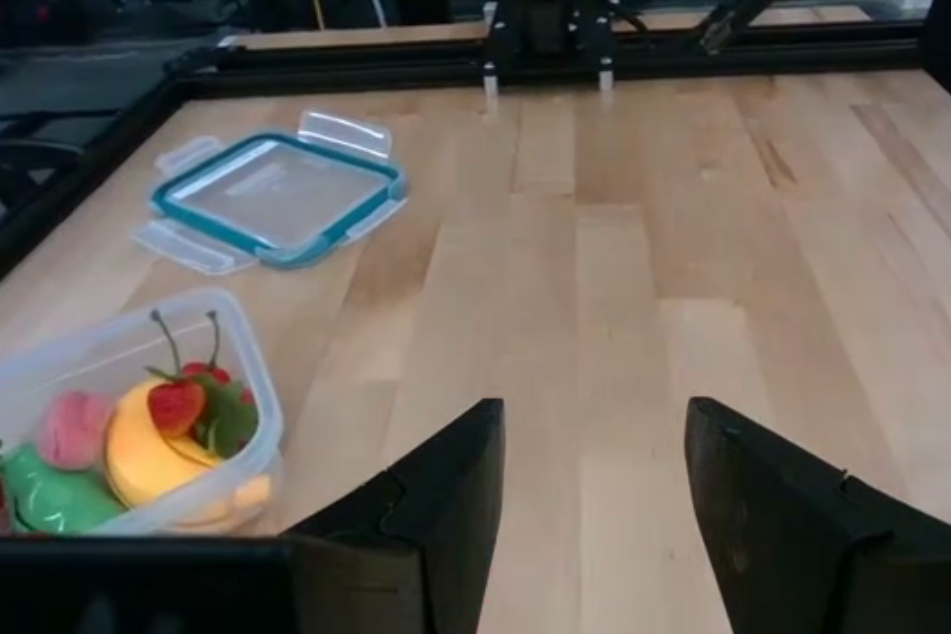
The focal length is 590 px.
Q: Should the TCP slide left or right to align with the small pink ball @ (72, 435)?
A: left
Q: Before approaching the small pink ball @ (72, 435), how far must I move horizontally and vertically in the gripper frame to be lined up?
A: left: 205 mm, down: 70 mm
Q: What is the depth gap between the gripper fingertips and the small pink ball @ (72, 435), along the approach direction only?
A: roughly 113 mm
